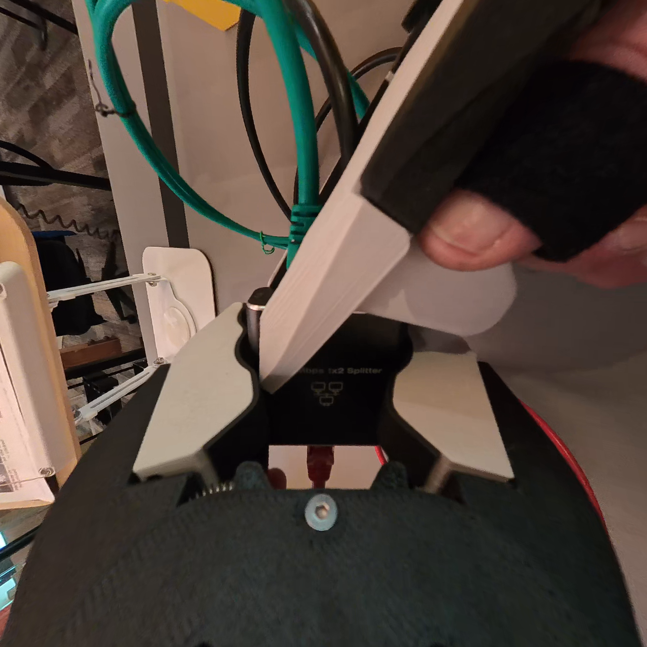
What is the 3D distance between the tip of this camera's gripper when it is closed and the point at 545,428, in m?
0.171

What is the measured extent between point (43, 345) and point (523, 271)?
0.384 metres

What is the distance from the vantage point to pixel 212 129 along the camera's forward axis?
0.284 metres

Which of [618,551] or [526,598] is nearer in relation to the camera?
[526,598]

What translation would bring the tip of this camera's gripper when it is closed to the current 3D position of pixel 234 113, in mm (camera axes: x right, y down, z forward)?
(-87, -194, 122)

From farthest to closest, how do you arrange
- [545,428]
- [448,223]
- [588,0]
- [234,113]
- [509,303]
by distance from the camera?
[234,113]
[545,428]
[509,303]
[448,223]
[588,0]

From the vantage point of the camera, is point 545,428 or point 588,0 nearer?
point 588,0

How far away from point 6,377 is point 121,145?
0.331 m

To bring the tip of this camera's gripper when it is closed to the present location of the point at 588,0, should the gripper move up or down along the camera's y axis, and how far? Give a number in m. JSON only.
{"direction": "up", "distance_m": 0.027}

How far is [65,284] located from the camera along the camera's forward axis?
1.435 meters

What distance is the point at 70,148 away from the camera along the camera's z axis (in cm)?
201.7

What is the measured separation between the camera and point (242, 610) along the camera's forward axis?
0.039 meters

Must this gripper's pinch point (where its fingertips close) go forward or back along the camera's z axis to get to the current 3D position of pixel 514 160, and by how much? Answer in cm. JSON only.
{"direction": "back", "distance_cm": 9.8}

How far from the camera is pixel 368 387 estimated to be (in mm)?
96

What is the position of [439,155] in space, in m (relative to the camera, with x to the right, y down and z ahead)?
(0.019, -0.027, 0.043)

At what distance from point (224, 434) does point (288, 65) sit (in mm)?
92

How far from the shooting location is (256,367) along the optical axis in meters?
0.098

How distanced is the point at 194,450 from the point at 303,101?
3.58 inches

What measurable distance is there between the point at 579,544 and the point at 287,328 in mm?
70

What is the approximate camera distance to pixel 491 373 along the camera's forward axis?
0.083 metres

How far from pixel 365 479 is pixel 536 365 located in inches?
7.74

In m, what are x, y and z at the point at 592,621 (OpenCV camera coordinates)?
(0.040, 0.044, 0.041)

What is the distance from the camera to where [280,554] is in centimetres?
4.4

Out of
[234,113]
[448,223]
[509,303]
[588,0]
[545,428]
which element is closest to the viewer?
[588,0]

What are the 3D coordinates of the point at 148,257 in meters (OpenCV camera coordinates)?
(-0.262, -0.099, 0.406)

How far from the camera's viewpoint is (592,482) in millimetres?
178
